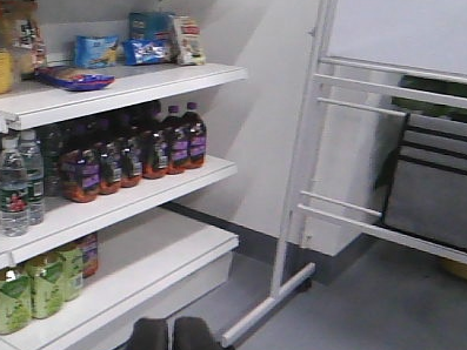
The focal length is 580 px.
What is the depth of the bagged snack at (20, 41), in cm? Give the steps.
Physical span ≈ 19.3 cm
Edge pixels: (12, 0), (27, 77)
Span in pixels = √((27 - 12)² + (77 - 0)²) = 78 px
Depth = focal length · physical span / span in pixels = 580 · 19.3 / 78 = 143.5 cm
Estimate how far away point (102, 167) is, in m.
1.517
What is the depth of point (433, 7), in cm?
127.9
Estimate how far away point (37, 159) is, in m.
1.305
